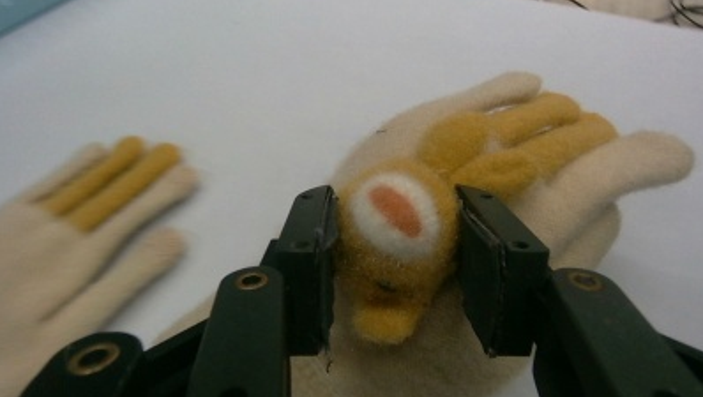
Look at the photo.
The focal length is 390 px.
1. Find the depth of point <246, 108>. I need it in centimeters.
25.2 cm
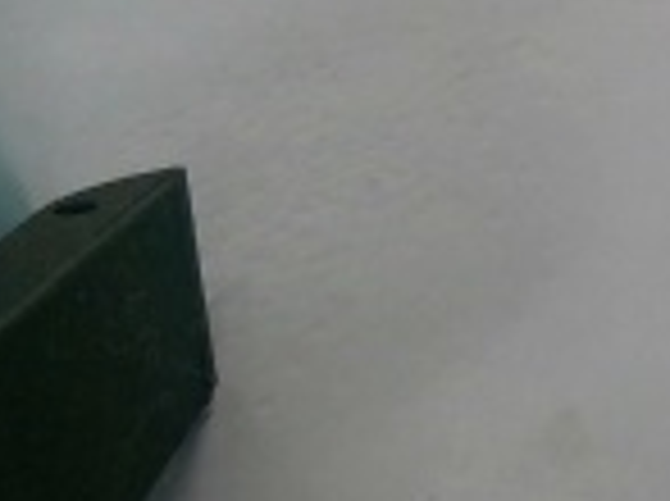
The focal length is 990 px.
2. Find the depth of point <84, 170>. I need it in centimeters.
12.0 cm
